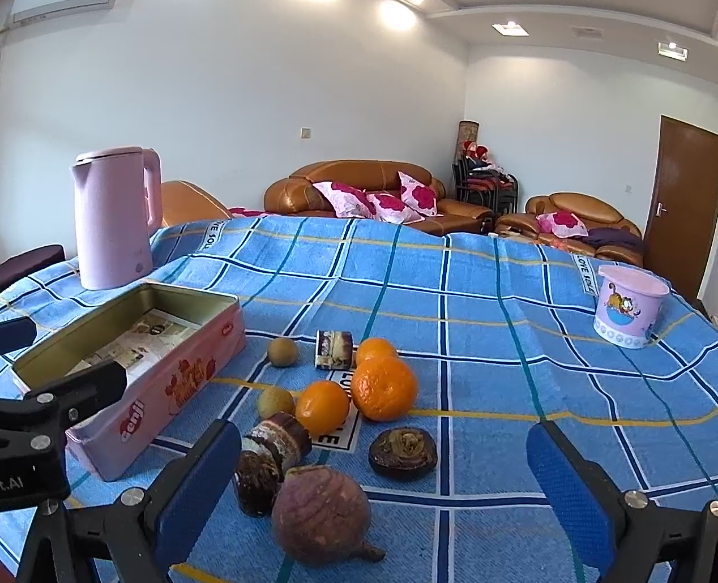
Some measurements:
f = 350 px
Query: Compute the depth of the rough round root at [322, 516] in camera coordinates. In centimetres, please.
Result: around 12.3 cm
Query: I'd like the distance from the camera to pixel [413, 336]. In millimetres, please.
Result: around 353 mm
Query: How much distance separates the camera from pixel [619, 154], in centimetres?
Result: around 295.9 cm
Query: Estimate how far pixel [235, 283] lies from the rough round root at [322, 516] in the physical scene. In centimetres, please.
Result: around 39.3 cm
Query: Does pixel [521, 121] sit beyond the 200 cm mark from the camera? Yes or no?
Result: yes
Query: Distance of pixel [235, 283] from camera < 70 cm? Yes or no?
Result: yes
